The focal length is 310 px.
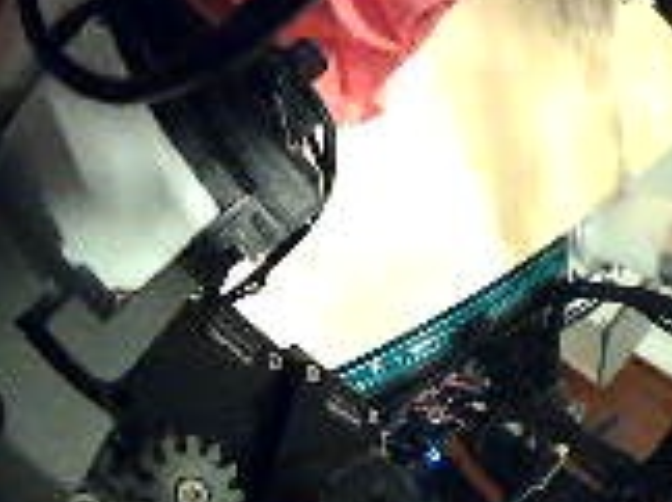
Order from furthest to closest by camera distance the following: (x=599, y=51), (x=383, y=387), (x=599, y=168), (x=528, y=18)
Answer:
(x=383, y=387) → (x=599, y=168) → (x=599, y=51) → (x=528, y=18)

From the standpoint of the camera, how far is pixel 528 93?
7.47 inches

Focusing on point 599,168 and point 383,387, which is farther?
point 383,387

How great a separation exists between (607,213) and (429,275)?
25.4 centimetres

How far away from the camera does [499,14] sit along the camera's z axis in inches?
6.22

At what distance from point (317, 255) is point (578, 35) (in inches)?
11.39

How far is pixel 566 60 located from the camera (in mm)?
185

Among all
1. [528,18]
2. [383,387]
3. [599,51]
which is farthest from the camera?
[383,387]

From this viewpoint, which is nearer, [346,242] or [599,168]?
[346,242]

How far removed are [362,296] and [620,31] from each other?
0.370 meters

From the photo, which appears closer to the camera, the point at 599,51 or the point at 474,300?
the point at 599,51

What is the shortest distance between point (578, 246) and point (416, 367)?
0.251 m

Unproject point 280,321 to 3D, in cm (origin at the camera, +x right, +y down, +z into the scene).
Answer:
(-3.8, 4.8, 21.4)

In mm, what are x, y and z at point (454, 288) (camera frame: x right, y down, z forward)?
(94, 33, 245)

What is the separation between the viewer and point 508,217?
0.761 feet

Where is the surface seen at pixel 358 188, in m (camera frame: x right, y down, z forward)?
(0.013, -0.037, 0.189)

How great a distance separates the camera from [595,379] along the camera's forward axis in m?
0.996

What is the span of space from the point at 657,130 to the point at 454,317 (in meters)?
0.374

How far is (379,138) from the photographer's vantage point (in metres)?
0.178

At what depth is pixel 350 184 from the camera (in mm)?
186

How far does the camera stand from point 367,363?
12.58 inches

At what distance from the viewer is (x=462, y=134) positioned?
19.1 cm

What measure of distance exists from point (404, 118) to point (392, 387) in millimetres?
299
